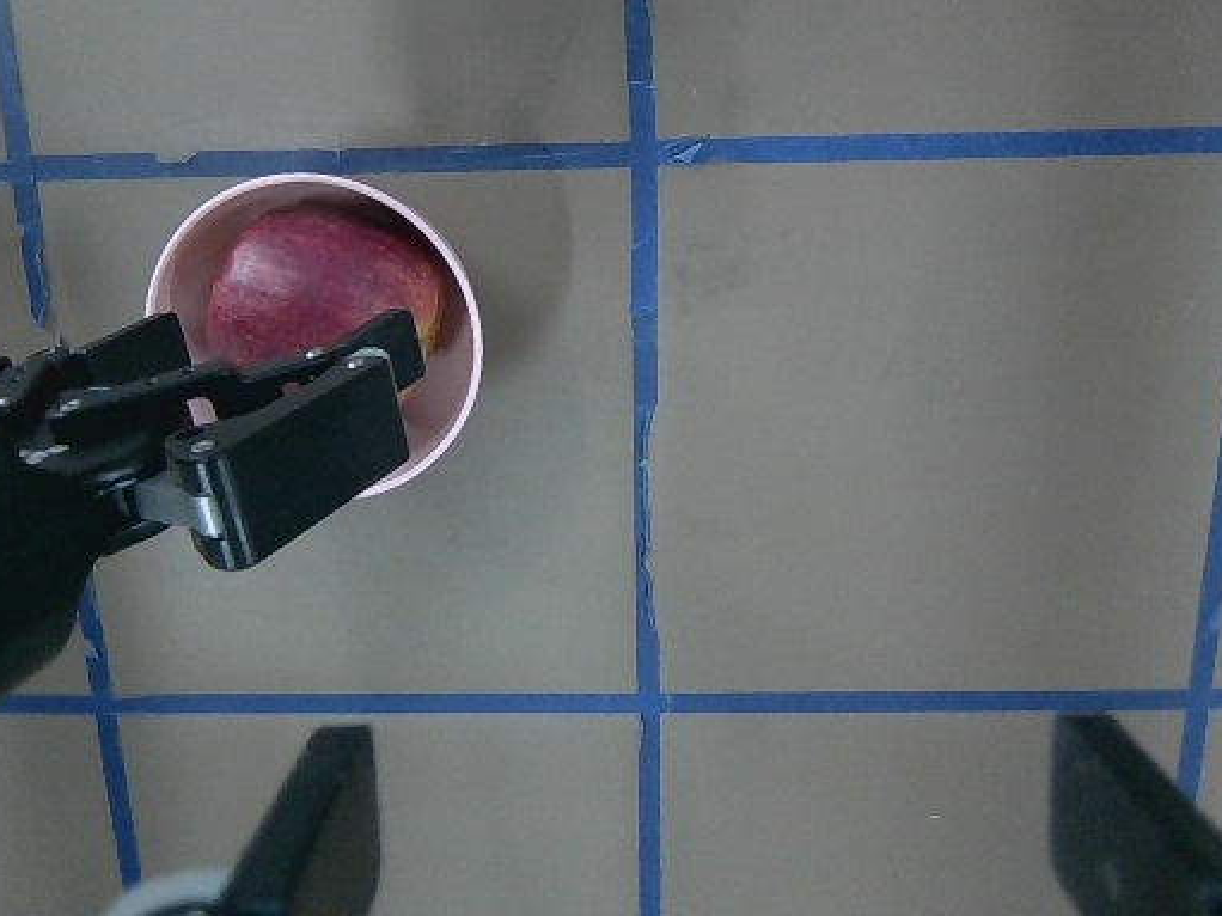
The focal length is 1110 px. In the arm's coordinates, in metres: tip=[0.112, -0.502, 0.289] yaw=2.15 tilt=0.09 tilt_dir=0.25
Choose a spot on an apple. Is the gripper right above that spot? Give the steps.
Apple: at (314, 269)
Spot straight below the gripper: (680, 355)
Offset right in the image ≈ -0.125 m
Offset up in the image ≈ 0.045 m
Image right, in the arm's axes = (cos(yaw), sin(yaw)) = (cos(2.15), sin(2.15)) = (-0.547, 0.837)
Image up, in the arm's axes = (-sin(yaw), cos(yaw)) = (-0.837, -0.547)
Move = offset right × image right + offset up × image up = -0.125 × (-0.547, 0.837) + 0.045 × (-0.837, -0.547) = (0.031, -0.129) m
Goal = tip + move = (0.112, -0.502) + (0.031, -0.129) = (0.143, -0.631) m
Length of the move = √(0.031² + (-0.129)²) = 0.133 m
Lined up (within 0.02 m)? 0.133 ≥ 0.02, so no
